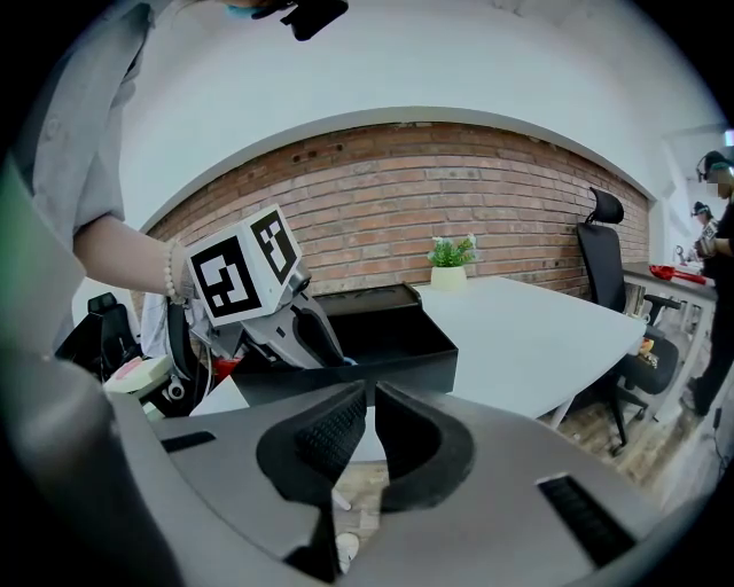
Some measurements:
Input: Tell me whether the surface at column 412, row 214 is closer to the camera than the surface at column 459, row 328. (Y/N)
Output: N
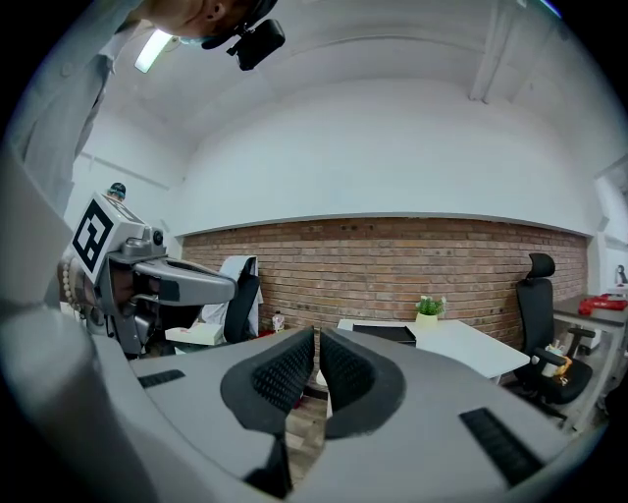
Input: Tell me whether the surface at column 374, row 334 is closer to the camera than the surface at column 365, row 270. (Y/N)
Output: Y
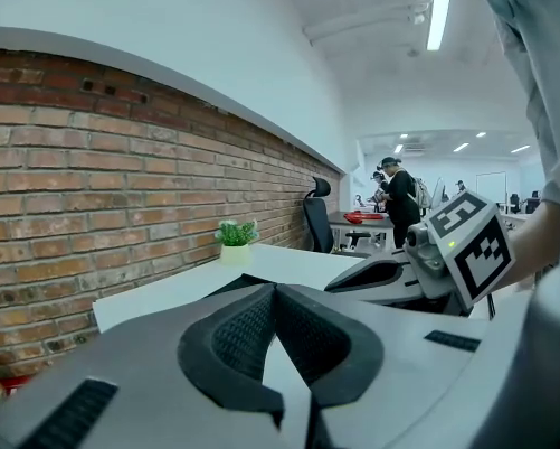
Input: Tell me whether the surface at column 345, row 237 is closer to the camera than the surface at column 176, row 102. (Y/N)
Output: N
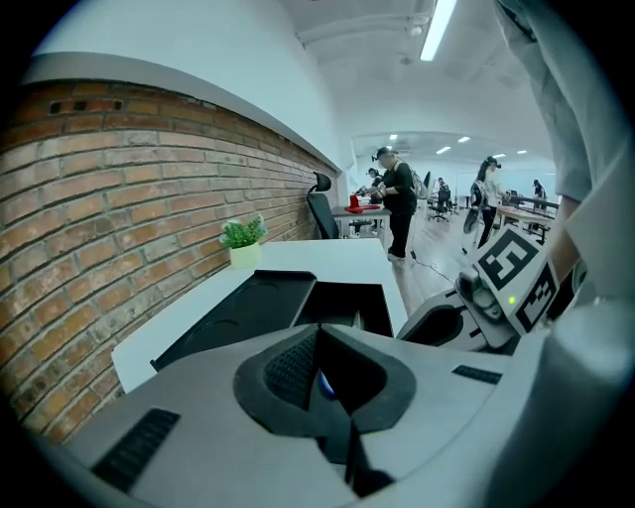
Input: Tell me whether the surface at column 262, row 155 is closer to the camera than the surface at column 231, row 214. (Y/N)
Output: N
